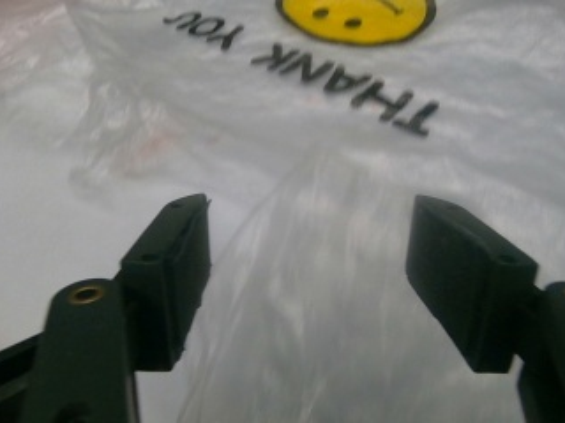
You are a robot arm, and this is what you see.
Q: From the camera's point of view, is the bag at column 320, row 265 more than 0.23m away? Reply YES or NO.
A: NO
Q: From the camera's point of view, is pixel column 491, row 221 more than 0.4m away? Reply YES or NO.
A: NO
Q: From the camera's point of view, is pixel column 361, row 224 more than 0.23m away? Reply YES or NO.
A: NO
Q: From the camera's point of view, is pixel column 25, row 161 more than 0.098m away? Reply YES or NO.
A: YES
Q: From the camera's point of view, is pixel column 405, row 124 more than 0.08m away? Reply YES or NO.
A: YES
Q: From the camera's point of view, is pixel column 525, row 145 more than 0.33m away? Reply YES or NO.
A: NO
